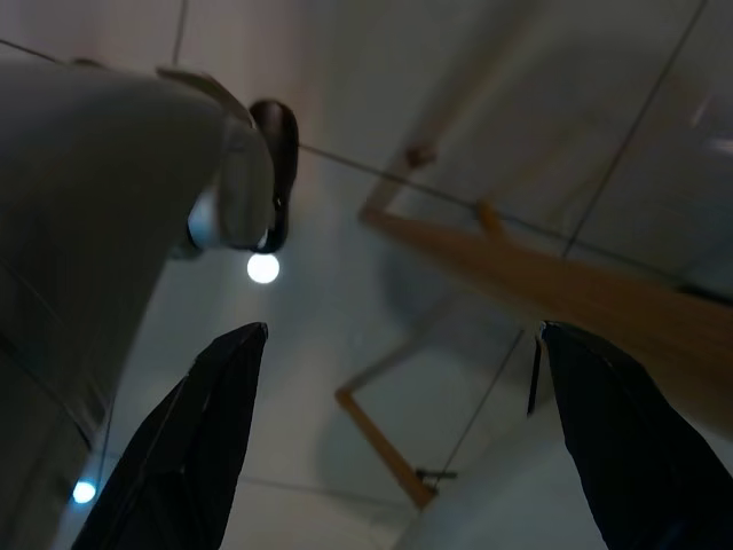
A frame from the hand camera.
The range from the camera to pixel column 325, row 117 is 60 cm.
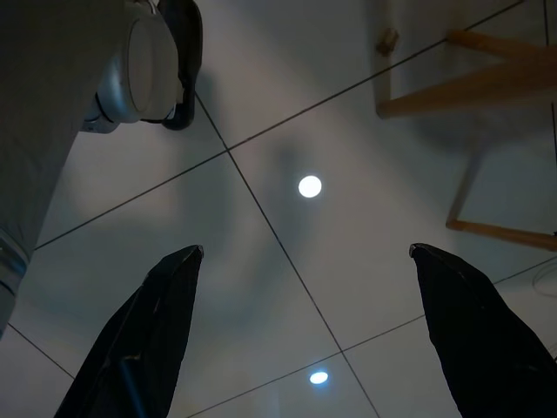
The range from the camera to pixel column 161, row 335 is 8 cm.
